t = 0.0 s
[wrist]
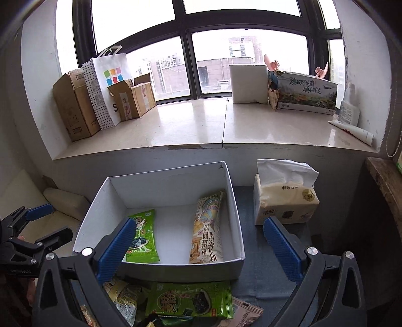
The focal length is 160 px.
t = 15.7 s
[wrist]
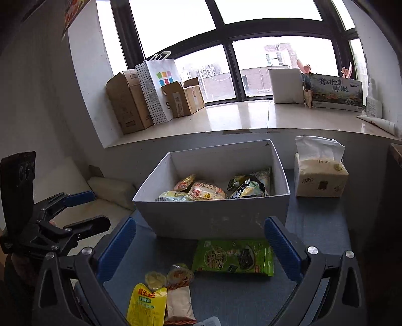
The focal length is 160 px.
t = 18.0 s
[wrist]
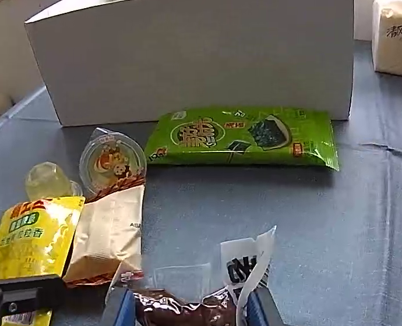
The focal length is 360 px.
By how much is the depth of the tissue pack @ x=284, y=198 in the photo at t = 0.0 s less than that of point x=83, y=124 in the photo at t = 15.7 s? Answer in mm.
540 mm
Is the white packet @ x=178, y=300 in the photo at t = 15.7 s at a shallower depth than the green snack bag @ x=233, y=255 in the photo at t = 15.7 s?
Yes
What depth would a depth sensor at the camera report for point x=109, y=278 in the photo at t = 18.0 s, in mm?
190 mm
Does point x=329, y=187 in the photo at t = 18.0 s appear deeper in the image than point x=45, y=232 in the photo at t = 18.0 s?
Yes
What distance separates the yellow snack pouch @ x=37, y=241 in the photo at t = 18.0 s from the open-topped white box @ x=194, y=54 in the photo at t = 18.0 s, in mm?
189 mm
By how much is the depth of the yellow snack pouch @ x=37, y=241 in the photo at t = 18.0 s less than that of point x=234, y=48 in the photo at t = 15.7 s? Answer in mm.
503 mm
